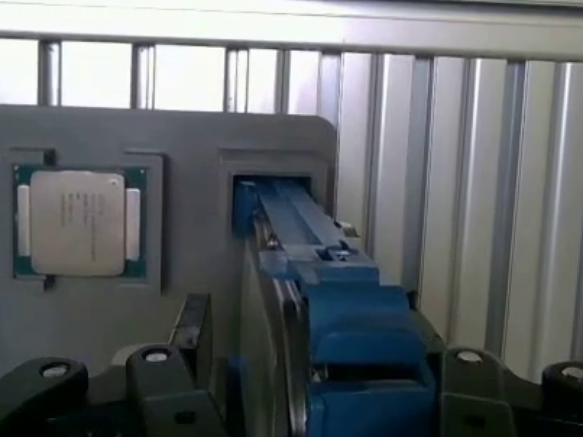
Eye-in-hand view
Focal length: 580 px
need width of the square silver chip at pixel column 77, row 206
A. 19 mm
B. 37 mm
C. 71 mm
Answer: B
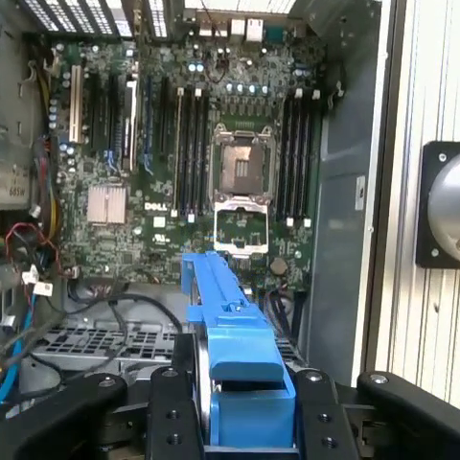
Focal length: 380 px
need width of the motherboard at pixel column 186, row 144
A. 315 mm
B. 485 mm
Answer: A
